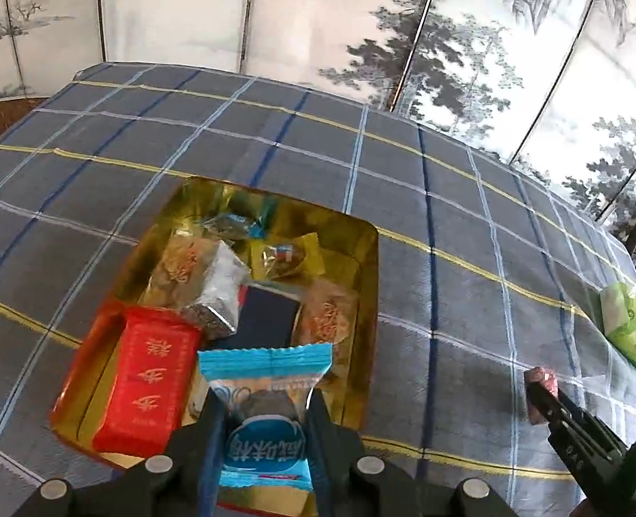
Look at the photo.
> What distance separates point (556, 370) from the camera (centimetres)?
Looks like 32.1 cm.
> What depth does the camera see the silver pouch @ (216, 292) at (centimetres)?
Maybe 22.4 cm.
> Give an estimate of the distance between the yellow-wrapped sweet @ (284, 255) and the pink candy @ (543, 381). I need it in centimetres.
Straight line: 25.5 cm.
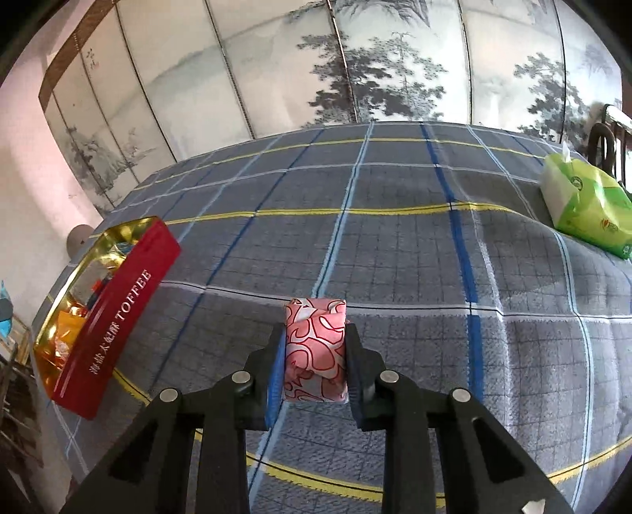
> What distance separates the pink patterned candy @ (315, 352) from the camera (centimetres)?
Looks like 9.0 cm.
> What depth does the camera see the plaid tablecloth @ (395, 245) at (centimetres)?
Maybe 18.1 cm.
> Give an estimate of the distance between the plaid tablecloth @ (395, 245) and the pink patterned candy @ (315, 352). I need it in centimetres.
Straight line: 12.1 cm.
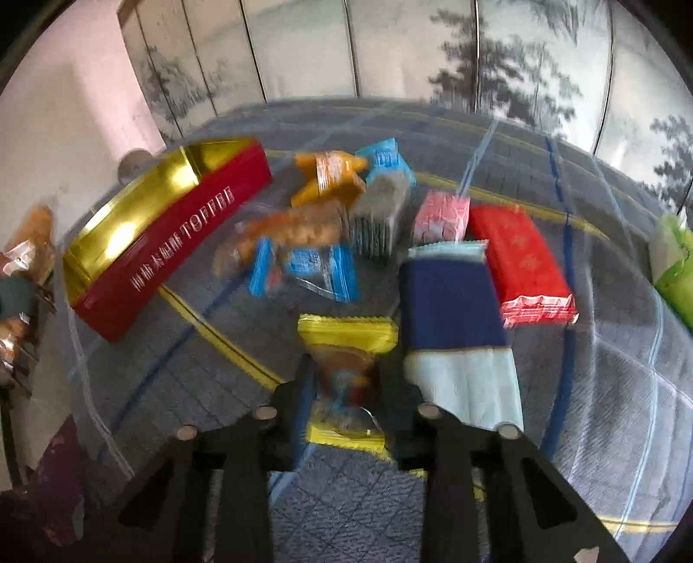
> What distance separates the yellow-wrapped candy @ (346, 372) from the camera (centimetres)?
Looks like 10.4 cm.
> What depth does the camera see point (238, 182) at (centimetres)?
Maybe 22.1 cm.
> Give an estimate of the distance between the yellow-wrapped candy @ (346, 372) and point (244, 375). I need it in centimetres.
Straight line: 6.3 cm.
